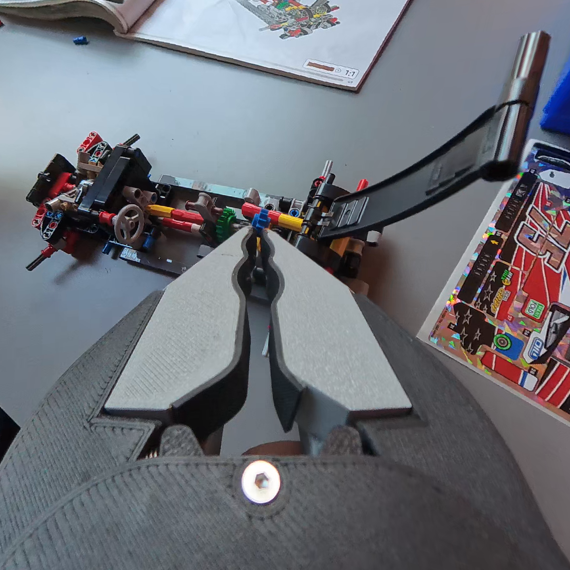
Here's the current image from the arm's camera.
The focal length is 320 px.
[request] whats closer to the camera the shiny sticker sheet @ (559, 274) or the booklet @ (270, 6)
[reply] shiny sticker sheet
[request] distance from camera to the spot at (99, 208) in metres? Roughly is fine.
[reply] 0.18
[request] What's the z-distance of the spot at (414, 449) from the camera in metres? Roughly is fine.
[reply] 0.06
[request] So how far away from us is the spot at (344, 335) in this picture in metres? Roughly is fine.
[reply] 0.08
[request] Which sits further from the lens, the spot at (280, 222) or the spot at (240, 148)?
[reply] spot at (240, 148)
